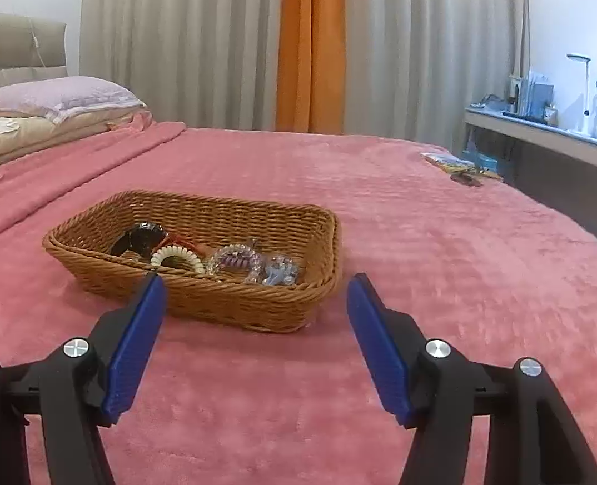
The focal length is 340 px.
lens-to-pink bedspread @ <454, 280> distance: 38 cm.
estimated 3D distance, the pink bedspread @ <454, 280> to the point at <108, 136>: 110 cm.
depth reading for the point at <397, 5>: 172 cm.
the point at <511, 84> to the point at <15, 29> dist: 294 cm.
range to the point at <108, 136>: 99 cm.
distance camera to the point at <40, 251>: 35 cm.
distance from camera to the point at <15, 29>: 91 cm.
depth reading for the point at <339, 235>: 34 cm.
